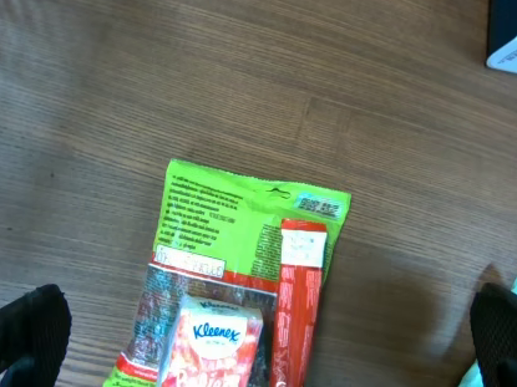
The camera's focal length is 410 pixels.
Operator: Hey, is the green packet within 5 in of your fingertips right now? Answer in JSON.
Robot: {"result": false}
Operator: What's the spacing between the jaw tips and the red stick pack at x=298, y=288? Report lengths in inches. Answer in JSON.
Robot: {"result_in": 7.7}
